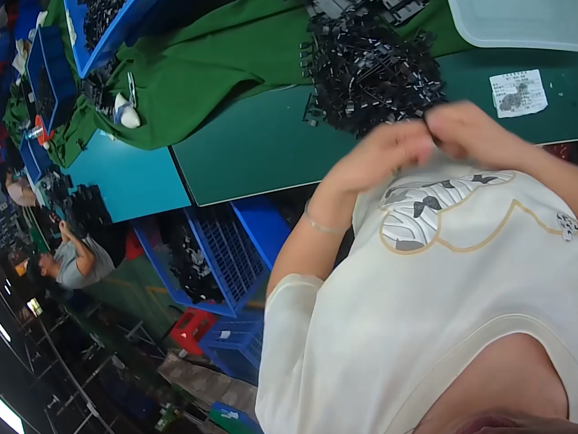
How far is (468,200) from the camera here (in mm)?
182

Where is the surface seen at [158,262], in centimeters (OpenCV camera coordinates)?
(-92.4, 32.5, 181.2)

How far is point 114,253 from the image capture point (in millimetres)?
1704

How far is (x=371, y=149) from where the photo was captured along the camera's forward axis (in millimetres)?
255

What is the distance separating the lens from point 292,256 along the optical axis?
35.1 cm

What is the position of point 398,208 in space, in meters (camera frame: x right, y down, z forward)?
(0.088, -0.006, 0.214)

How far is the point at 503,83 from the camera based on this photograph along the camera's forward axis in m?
0.304

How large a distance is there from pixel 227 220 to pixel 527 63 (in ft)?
4.998

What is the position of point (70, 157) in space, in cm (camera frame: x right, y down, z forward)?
(-108.3, -28.4, 104.7)

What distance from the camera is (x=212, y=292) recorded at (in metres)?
1.714

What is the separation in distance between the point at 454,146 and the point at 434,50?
240 millimetres

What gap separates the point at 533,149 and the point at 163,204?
3.554ft

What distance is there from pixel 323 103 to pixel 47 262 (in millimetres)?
1920

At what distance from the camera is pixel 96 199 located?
3.368 feet

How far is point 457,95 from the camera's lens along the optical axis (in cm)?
34.5

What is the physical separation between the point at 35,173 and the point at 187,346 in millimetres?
1996

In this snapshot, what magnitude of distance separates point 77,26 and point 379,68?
68.2 cm

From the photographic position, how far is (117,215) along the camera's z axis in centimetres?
107.3
